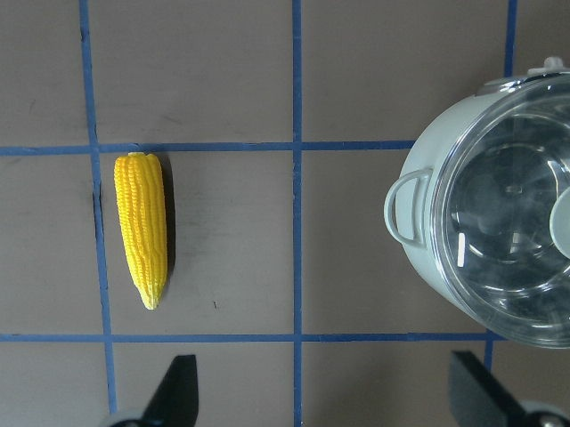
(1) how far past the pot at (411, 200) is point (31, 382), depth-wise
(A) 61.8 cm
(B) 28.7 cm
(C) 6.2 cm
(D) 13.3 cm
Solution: (D) 13.3 cm
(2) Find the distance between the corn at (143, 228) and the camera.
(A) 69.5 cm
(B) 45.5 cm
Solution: (B) 45.5 cm
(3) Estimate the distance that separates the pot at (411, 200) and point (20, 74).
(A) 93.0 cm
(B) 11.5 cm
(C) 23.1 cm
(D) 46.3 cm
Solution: (D) 46.3 cm
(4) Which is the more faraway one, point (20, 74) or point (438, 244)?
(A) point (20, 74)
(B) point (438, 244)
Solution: (A) point (20, 74)
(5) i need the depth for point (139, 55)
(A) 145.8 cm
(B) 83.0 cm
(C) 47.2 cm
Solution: (C) 47.2 cm
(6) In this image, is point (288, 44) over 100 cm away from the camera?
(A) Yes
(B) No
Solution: (B) No
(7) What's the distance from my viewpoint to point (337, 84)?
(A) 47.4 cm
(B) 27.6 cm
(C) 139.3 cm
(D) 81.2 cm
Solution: (A) 47.4 cm
